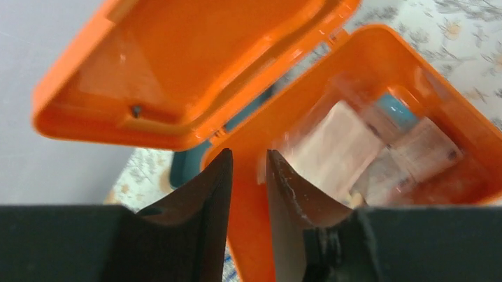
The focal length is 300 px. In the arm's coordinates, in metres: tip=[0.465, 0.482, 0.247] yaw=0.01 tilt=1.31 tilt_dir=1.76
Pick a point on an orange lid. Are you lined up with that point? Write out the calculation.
Orange lid: at (216, 15)
Where the gripper would land if lowered straight down: (361, 196)
Gap right in the picture ≈ -0.032 m
Gap up in the picture ≈ 0.106 m
Picture right, in the arm's axes = (cos(yaw), sin(yaw)) = (cos(0.01), sin(0.01)) = (1.000, 0.010)
Picture up, in the arm's axes = (-sin(yaw), cos(yaw)) = (-0.010, 1.000)
Move = gap right * picture right + gap up * picture up = -0.032 * (1.000, 0.010) + 0.106 * (-0.010, 1.000) = (-0.033, 0.106) m
Goal = tip + move = (0.465, 0.482) + (-0.033, 0.106) = (0.432, 0.588) m
Distance to move = sqrt((-0.033)^2 + 0.106^2) = 0.111 m
Lined up (within 0.02 m)? 0.111 >= 0.02, so no
